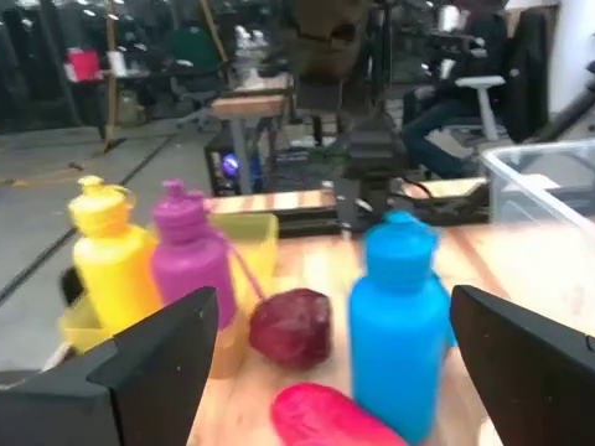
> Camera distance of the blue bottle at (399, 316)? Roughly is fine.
26 cm
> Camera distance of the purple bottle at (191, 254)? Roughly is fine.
36 cm
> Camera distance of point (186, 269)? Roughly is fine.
35 cm
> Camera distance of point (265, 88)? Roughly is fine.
190 cm
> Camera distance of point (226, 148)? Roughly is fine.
240 cm
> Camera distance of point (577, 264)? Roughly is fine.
35 cm
